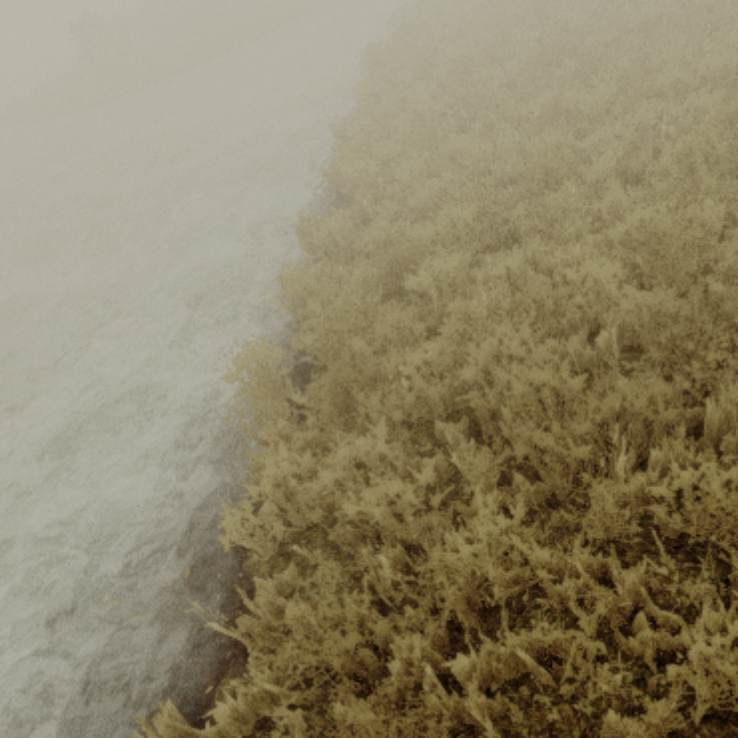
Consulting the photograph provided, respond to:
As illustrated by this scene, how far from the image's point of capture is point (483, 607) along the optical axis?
12.1 feet

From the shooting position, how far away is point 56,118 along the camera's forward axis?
1256 inches

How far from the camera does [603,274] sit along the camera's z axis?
522cm

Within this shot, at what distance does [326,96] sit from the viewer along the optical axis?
1757 cm

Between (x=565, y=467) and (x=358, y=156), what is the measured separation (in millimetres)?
6964

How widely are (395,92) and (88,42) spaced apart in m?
26.0

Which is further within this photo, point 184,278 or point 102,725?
point 184,278

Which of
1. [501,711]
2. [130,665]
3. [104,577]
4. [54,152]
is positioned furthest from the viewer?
[54,152]

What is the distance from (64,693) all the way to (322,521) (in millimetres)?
2159

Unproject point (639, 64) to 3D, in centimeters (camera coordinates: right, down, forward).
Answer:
(387, -424, 922)

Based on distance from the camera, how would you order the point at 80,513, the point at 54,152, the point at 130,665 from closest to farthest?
the point at 130,665 → the point at 80,513 → the point at 54,152

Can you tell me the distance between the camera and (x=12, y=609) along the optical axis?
18.3 feet

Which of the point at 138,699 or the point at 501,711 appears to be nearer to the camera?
the point at 501,711

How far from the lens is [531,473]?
4.41 metres

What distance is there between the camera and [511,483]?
174 inches

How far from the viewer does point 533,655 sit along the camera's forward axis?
10.6 ft

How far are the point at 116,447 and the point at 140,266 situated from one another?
5344mm

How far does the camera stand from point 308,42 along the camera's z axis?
2670 cm

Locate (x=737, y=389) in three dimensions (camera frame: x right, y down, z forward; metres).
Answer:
(2.28, 0.13, 3.70)

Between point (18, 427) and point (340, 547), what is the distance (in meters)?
5.56

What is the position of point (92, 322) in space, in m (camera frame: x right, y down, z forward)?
(-4.05, -0.61, 10.38)

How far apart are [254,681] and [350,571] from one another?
3.28 feet
